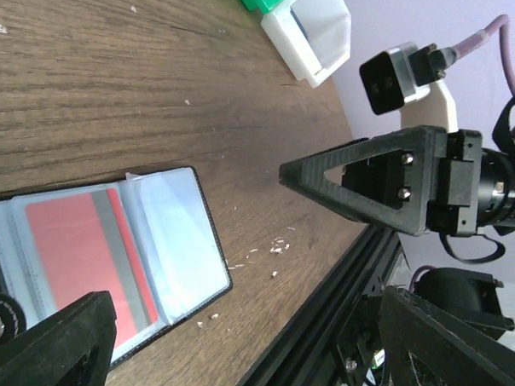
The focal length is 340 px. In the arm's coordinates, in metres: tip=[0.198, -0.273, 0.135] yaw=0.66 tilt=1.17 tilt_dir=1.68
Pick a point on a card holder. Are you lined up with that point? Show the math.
Card holder: pixel (174, 229)
Where the gripper would land if it went straight down: (53, 330)
Gap right in the picture ≈ 0.059 m
Gap up in the picture ≈ 0.067 m
Picture right, in the arm's axes = (cos(yaw), sin(yaw)) = (cos(0.66), sin(0.66)) = (0.790, 0.613)
Picture up, in the arm's axes = (-sin(yaw), cos(yaw)) = (-0.613, 0.790)
Move = gap right × picture right + gap up × picture up = 0.059 × (0.790, 0.613) + 0.067 × (-0.613, 0.790) = (0.006, 0.089) m
New position = tip + move = (0.198, -0.273) + (0.006, 0.089) = (0.204, -0.184) m
Length of the move = √(0.006² + 0.089²) = 0.089 m
Lined up (within 0.02 m)? 0.089 ≥ 0.02, so no
